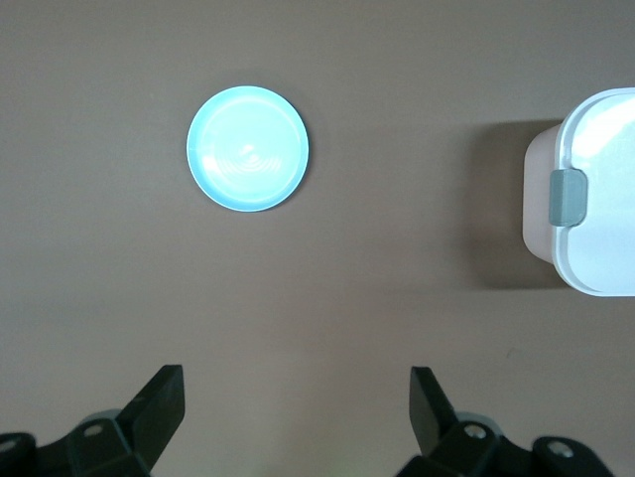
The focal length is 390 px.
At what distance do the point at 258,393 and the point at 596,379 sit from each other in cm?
56.0

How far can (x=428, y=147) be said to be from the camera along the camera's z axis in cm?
58.7

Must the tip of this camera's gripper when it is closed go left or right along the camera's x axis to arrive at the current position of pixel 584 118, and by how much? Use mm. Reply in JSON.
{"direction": "right", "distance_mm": 305}

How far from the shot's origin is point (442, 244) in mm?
605

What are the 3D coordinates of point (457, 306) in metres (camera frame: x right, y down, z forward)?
(0.221, 0.103, 0.617)

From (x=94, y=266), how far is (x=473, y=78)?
66.8 centimetres

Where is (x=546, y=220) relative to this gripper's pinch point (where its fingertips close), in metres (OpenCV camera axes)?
(0.300, -0.091, 0.327)

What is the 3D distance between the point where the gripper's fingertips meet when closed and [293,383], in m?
0.51

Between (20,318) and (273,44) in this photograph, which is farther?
(20,318)

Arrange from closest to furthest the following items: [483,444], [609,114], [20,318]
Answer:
[483,444] → [609,114] → [20,318]

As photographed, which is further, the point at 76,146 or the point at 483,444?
the point at 76,146

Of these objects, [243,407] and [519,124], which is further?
[243,407]

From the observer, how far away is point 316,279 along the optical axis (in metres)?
0.62

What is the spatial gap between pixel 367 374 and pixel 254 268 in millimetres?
255

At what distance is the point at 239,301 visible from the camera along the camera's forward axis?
628mm

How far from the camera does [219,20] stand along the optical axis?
1.876ft

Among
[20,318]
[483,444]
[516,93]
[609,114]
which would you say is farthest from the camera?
[20,318]

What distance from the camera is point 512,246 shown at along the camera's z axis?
23.69 inches

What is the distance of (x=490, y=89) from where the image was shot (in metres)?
0.57

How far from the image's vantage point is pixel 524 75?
0.57 m

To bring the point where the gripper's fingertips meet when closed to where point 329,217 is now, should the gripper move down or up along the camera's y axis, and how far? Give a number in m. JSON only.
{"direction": "up", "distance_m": 0.102}

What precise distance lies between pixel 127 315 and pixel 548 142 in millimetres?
681

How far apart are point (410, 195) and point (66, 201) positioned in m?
0.55

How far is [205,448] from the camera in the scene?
0.67m

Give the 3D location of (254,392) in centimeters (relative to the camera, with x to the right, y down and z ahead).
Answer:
(-11.2, 25.2, 64.8)

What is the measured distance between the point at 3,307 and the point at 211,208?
0.40 metres

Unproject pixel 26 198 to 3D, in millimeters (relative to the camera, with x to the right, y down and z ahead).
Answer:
(-477, -72, 618)
